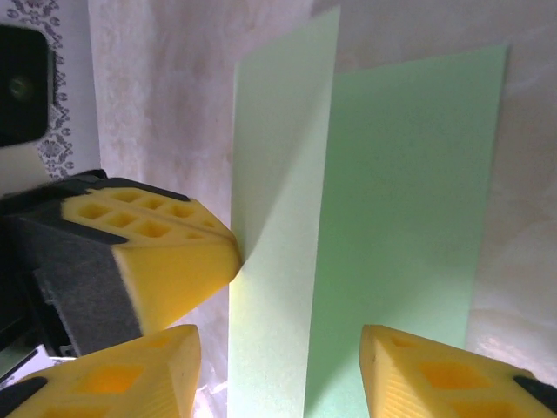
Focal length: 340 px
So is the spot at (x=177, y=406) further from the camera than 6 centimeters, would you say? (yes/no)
Yes
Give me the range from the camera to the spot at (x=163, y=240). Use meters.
About 0.114 meters
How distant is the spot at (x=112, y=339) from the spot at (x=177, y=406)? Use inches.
About 2.2 inches
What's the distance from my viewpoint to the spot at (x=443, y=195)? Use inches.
About 4.3 inches
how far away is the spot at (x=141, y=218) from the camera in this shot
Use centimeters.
About 12.5 centimeters
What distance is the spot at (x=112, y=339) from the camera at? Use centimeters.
About 11.7 centimeters
